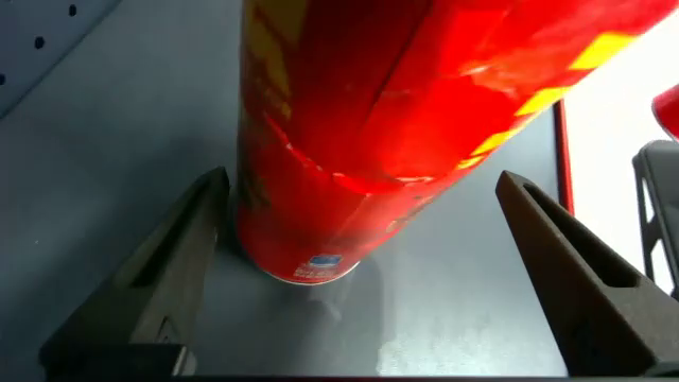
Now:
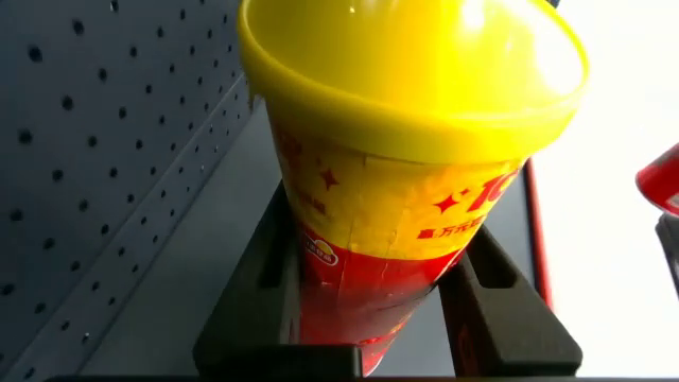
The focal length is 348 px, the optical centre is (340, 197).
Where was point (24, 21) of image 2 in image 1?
out of view
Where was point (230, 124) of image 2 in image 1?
out of view
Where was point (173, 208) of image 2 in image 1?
out of view
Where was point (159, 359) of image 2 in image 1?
[44, 219]
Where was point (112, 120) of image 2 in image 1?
out of view
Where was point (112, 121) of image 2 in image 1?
out of view
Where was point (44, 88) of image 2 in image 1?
out of view
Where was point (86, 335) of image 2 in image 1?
out of view
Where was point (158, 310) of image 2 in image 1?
[44, 149]
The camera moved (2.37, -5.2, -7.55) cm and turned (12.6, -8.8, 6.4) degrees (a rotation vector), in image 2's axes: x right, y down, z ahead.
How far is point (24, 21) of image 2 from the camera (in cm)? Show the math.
In image 1: out of view, so can't triangulate
Estimated depth ≈ 14.8 cm
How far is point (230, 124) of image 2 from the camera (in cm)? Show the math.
In image 1: out of view, so can't triangulate
Estimated depth ≈ 34.6 cm
